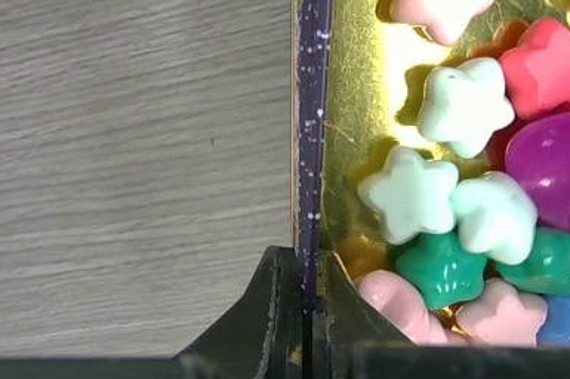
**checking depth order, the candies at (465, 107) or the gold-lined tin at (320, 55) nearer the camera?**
The gold-lined tin is in front.

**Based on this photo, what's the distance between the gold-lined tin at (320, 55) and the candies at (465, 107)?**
It's about 68 mm.

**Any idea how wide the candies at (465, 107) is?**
It's about 24 mm across.

